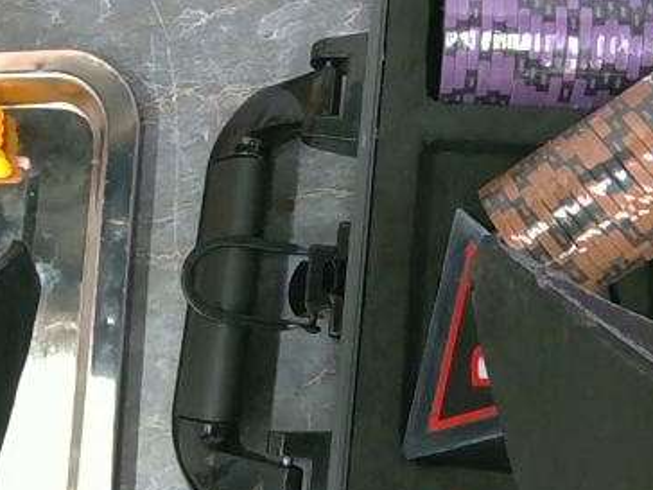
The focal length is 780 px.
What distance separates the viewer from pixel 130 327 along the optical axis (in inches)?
10.86

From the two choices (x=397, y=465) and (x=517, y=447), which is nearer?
(x=517, y=447)

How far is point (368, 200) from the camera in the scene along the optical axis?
0.749ft

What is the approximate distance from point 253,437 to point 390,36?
0.14 metres

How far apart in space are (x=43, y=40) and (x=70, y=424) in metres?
0.15

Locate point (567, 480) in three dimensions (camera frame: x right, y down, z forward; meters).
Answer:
(0.032, 0.032, 0.112)

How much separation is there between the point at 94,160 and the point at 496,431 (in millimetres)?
172

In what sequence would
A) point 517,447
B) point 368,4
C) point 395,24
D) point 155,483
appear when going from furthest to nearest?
point 368,4 > point 155,483 > point 395,24 > point 517,447

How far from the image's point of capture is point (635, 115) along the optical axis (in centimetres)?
19.6

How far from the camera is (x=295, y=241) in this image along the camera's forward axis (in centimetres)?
27.9

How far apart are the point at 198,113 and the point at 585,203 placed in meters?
0.15

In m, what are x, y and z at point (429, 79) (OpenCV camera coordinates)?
(0.031, -0.051, 0.236)

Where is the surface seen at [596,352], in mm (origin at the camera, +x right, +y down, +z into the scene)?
(33, 13, 100)

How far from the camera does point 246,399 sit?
10.44 inches

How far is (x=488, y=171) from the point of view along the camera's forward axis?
0.766 ft

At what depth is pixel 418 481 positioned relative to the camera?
21.5 cm

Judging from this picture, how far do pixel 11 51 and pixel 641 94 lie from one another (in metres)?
0.24

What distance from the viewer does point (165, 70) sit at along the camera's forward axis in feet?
0.98

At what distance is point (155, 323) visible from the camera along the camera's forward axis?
27.8 centimetres

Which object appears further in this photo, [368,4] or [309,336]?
[368,4]

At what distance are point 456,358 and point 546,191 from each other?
0.172ft

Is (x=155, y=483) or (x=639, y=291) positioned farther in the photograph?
(x=155, y=483)

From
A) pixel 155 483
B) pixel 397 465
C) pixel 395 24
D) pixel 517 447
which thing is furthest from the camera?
pixel 155 483
